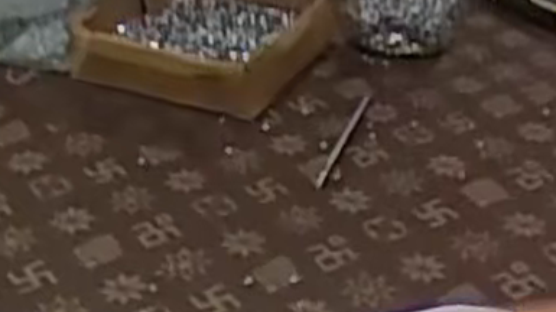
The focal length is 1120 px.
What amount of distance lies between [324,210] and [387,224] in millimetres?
34

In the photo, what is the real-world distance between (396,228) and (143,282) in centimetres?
13.0

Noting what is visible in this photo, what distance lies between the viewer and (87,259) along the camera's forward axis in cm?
55.8

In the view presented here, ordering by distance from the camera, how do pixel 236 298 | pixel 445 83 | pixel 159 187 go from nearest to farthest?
pixel 236 298, pixel 159 187, pixel 445 83

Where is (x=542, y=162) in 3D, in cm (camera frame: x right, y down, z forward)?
(14.6, 0.3, 61.0)

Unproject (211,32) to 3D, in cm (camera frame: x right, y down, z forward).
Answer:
(-4.2, -7.8, 72.3)

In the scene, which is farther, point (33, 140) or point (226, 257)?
point (33, 140)

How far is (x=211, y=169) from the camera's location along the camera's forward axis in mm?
620

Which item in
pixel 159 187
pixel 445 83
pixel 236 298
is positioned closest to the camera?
pixel 236 298

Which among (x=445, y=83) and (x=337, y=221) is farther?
(x=445, y=83)

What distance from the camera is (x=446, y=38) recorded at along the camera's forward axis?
0.732 metres

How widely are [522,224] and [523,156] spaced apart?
0.207 feet

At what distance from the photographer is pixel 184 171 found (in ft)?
2.036

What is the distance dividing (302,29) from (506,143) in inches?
5.76

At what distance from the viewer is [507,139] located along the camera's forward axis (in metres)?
0.634

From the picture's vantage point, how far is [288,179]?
0.604 metres

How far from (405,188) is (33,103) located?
0.234 meters

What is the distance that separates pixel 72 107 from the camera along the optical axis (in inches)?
26.64

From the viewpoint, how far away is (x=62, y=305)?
534 mm

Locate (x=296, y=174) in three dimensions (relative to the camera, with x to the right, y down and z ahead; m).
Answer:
(0.010, 0.010, 0.606)

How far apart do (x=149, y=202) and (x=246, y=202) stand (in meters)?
0.051

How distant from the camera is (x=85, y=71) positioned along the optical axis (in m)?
0.686

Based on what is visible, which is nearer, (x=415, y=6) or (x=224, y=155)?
(x=224, y=155)
